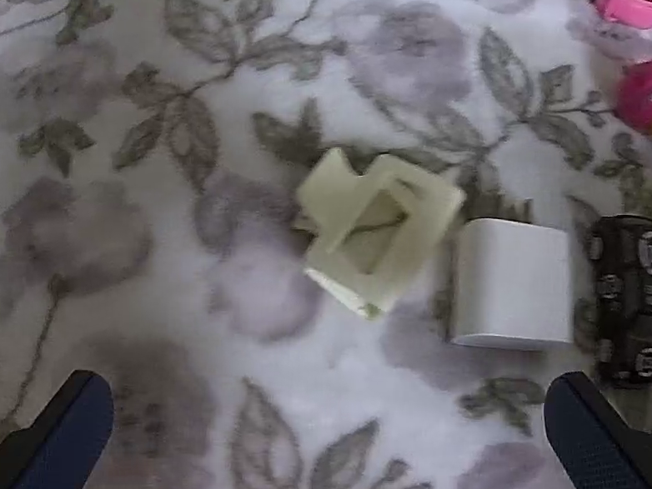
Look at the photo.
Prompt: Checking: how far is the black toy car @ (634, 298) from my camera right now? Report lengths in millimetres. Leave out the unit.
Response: 170

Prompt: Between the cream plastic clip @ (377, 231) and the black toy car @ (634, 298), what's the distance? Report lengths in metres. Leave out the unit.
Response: 0.104

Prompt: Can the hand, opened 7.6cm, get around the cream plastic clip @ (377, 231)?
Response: Yes

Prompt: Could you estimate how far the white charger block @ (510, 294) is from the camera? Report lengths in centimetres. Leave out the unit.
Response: 16.4

